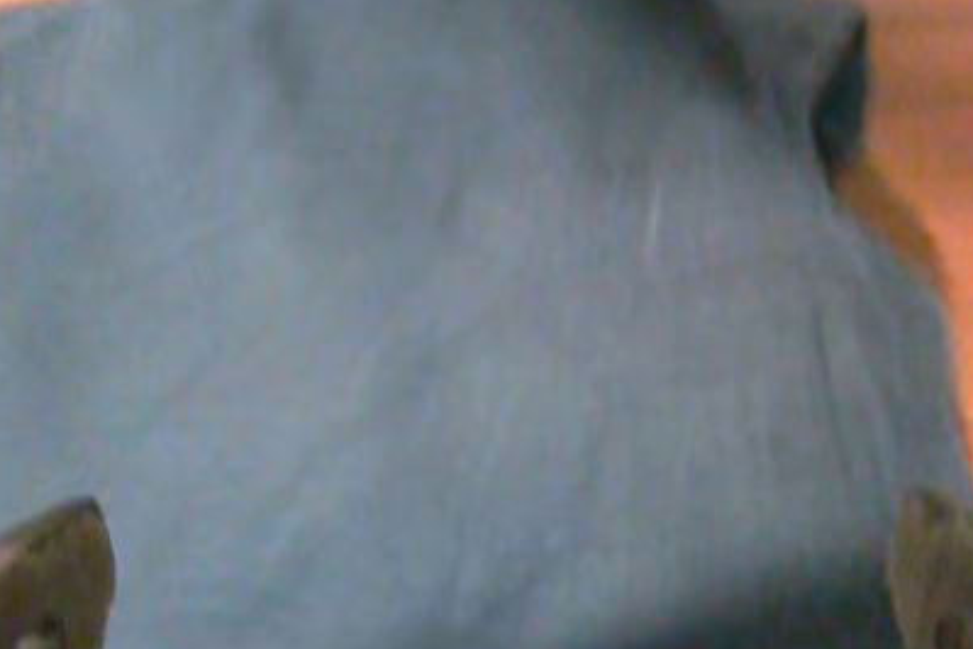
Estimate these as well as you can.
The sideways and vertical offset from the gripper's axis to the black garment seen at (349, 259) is 4.6 cm left and 2.9 cm down.
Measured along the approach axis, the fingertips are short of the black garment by 15.7 cm.
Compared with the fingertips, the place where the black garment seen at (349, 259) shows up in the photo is higher.
